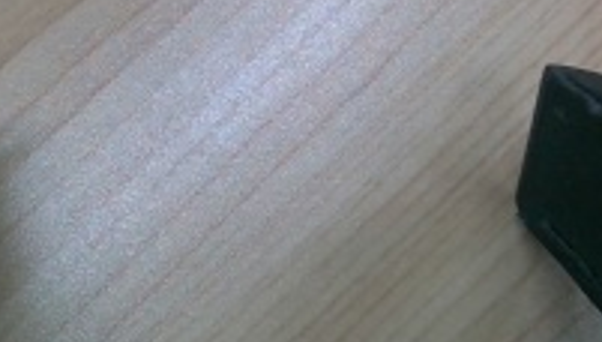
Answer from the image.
In this image, is the spot at column 423, row 88 over 30 cm away from the camera? Answer: No
In the actual world, the spot at column 61, row 328 is how far from the spot at column 205, row 160? Answer: 3.3 cm
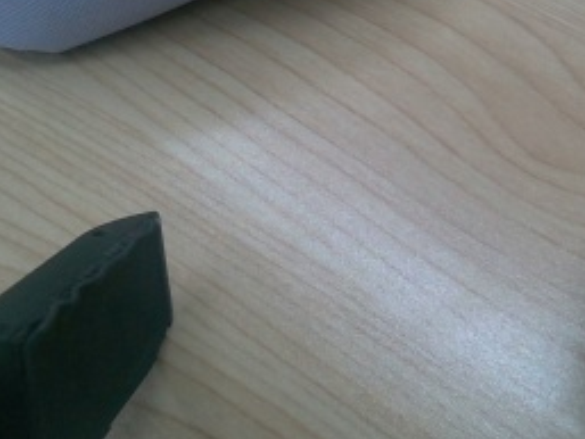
In this image, is the spot at column 499, row 355 over 4.7 cm away from the camera? Answer: Yes
In the actual world, the spot at column 235, row 171 is how far from the spot at column 176, row 360? Answer: 4.2 cm
